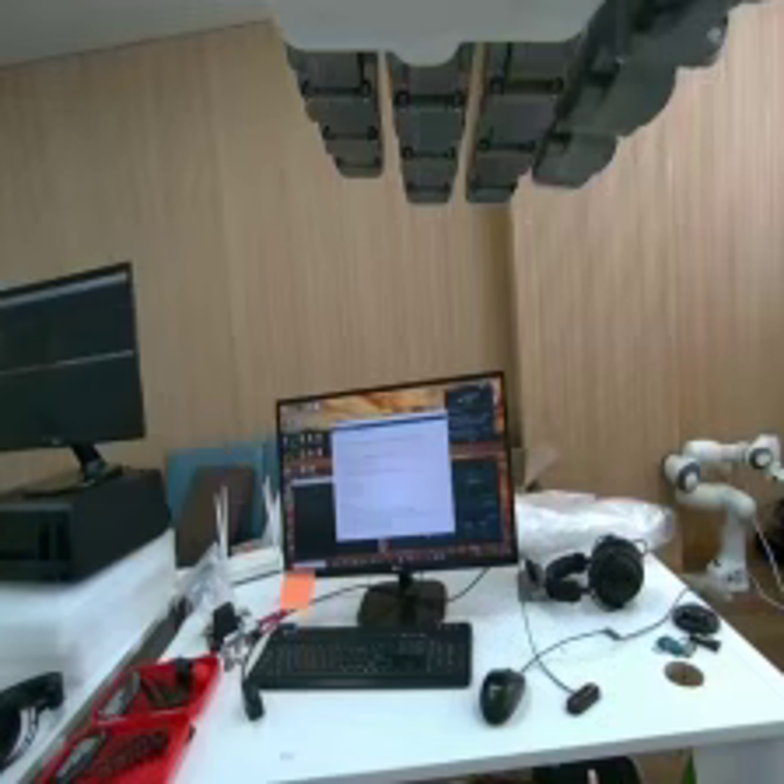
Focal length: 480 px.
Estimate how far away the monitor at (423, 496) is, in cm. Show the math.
Actual span ≈ 51.8 cm
Edges: (284, 507), (511, 490)
Span in pixels = √((511 − 284)² + (507 − 490)²) = 228 px
Depth = focal length × actual span ÷ span in pixels = 480 × 51.8 ÷ 228 = 109.1 cm
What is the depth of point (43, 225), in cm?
271.8
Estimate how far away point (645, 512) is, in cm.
115.9
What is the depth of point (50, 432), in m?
1.214
